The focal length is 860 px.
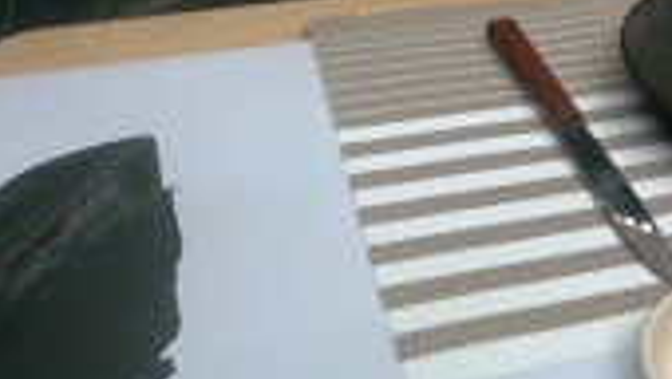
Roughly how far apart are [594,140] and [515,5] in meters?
0.152

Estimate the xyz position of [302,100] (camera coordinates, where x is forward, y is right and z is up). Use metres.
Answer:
(0.401, -0.013, 0.041)

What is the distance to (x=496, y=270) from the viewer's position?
0.294 meters

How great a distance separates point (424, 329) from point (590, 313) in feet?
0.178

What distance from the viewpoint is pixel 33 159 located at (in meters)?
0.381

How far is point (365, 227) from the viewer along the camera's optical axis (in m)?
0.322

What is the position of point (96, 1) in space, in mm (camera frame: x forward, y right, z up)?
(2031, -515, 420)

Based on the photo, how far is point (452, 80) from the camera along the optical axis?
1.319ft

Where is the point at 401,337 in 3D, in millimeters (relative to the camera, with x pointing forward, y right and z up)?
(276, 22, -47)

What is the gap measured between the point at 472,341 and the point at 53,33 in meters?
0.353

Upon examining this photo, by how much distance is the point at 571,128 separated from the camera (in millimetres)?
352

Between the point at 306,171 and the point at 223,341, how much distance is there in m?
0.091

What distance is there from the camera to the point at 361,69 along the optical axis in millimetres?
420

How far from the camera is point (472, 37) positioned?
0.438 metres

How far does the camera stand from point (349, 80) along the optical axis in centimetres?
41.1

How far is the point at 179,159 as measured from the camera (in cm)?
37.0
